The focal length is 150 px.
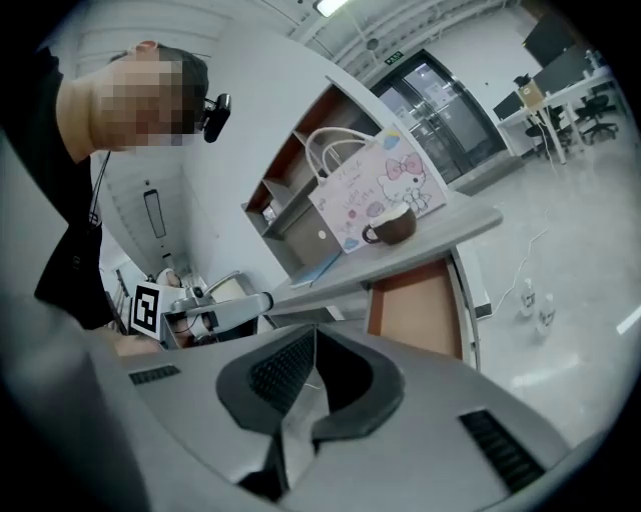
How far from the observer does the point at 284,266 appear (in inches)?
38.88

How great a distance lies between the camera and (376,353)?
0.068 meters

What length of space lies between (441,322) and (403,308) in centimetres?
9.4

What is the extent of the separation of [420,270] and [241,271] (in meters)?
1.802

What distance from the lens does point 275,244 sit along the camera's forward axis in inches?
39.30

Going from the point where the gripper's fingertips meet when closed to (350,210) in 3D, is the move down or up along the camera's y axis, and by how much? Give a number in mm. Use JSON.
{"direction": "up", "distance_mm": 183}

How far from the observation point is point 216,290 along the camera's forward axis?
1220 millimetres

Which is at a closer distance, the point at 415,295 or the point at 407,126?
the point at 415,295

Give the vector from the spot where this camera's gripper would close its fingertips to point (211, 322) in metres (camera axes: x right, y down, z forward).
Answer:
(-0.127, 0.034, 0.046)

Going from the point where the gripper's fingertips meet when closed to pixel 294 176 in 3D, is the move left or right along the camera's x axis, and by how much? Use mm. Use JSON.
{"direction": "left", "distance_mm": 135}

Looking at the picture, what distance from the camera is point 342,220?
1.590 feet

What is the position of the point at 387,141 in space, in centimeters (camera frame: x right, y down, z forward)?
(17.4, -28.9, 32.4)

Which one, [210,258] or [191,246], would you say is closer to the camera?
[210,258]

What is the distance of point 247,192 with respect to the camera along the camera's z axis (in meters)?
1.029

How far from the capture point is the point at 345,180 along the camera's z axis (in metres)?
0.426

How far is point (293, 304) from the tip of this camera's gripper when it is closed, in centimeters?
48.5

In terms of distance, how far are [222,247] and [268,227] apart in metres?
1.245

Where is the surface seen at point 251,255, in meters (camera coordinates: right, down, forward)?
(-0.659, 0.033, 1.379)

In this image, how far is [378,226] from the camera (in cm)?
31.2

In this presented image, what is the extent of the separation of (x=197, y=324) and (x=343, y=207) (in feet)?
1.483

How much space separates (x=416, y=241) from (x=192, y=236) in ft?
11.089

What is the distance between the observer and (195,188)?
1525 millimetres

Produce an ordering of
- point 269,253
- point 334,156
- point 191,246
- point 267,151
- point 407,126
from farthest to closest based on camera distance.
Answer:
1. point 191,246
2. point 407,126
3. point 269,253
4. point 267,151
5. point 334,156

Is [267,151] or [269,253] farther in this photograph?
[269,253]

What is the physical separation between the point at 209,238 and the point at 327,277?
2.143 meters

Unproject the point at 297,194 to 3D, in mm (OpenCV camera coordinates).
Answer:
(-105, -270, 677)

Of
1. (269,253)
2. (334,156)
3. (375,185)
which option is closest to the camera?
(375,185)
